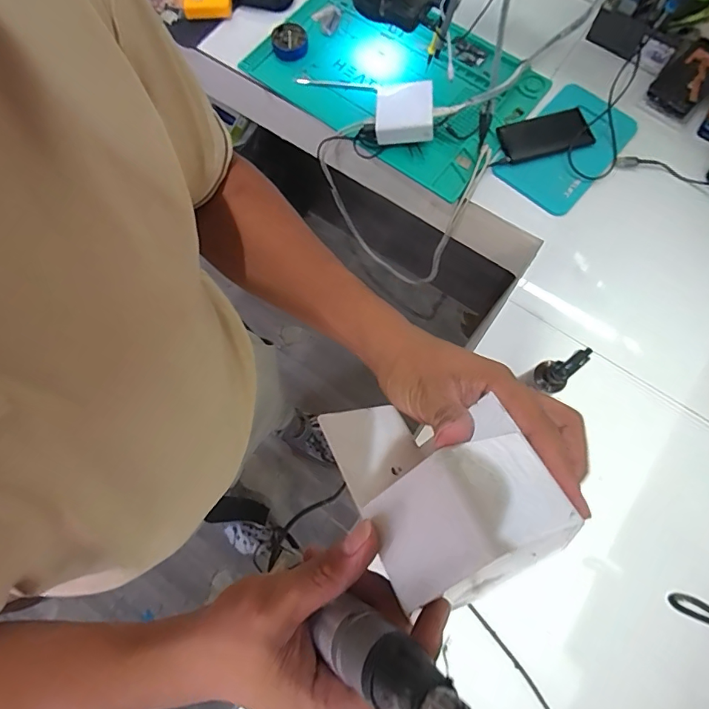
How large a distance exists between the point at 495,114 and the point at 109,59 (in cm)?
68.5

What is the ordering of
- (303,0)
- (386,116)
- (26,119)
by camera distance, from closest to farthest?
(26,119)
(386,116)
(303,0)

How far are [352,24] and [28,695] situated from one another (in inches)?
37.05

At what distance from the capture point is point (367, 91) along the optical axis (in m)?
0.752

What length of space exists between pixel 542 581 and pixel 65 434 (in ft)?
1.821

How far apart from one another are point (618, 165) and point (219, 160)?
655mm

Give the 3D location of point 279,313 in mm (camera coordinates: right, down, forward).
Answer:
(-244, -132, 1495)

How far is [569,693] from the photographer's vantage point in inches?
21.06

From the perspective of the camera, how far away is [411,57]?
30.76 inches

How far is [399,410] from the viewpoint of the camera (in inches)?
12.23

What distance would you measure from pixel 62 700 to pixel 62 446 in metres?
0.160

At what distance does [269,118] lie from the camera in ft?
2.740

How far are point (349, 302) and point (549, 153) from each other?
0.560m

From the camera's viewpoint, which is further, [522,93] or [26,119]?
[522,93]

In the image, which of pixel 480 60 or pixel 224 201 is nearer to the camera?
pixel 224 201

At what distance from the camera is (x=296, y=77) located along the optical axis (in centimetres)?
77.3

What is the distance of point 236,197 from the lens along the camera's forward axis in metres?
0.379

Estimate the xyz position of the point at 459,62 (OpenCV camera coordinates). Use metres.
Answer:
(0.176, -0.493, 0.780)

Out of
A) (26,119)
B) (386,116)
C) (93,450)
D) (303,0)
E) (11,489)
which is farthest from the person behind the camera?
(303,0)

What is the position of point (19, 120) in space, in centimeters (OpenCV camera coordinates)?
(-13.1, -9.1, 18.1)

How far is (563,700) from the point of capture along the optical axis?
0.531 meters

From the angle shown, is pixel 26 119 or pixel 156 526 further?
pixel 156 526

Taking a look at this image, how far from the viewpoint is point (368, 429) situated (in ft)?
0.957
